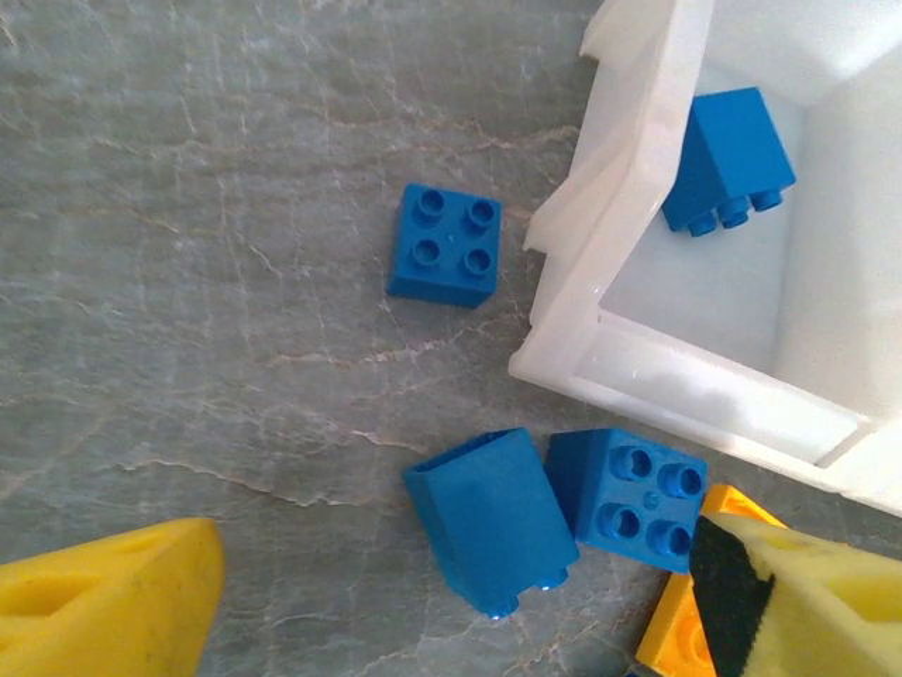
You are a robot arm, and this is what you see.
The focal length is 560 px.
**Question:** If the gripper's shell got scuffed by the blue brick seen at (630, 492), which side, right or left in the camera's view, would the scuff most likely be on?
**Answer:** right

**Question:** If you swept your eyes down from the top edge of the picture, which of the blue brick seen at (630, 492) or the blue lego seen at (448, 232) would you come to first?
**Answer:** the blue lego

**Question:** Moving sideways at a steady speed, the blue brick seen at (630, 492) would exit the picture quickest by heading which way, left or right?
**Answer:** right

